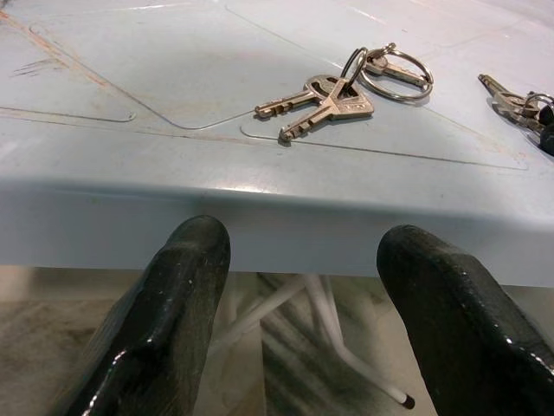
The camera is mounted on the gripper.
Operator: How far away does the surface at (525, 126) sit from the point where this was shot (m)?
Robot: 0.189
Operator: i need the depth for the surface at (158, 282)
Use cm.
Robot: 6.4
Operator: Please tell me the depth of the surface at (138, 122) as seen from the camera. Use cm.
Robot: 12.8
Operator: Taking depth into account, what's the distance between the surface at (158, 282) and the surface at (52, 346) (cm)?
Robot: 91.6
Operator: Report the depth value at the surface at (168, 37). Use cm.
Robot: 17.9
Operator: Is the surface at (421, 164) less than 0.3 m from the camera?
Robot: Yes
